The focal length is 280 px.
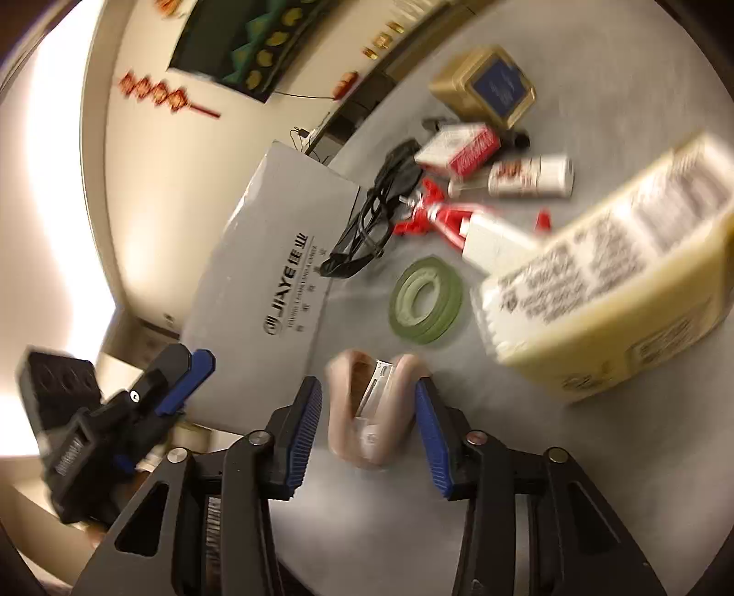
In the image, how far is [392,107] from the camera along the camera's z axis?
1.198 feet

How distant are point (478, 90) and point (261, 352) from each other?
0.859ft

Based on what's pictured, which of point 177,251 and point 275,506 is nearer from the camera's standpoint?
point 275,506

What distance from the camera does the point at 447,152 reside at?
0.14m

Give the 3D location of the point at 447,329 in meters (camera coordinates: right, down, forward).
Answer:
(0.039, 0.009, 0.133)

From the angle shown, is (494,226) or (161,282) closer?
(494,226)

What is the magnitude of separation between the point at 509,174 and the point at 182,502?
17.6cm

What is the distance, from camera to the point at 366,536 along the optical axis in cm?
11.6

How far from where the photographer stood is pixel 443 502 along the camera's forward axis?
94mm

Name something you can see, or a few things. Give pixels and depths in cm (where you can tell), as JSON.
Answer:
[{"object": "pink stapler", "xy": [374, 412], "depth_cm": 12.7}, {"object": "large cream carton", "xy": [610, 284]}]

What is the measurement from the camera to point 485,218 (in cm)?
9.2

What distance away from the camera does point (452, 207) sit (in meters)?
0.14

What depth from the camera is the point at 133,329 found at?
438.5cm

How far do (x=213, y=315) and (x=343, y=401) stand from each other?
152mm

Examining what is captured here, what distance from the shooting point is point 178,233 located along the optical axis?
2.50 m

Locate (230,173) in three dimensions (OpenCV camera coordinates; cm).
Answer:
(-109.8, -111.2, 190.9)

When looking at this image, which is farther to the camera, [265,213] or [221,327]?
[265,213]

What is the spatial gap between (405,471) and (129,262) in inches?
177.58
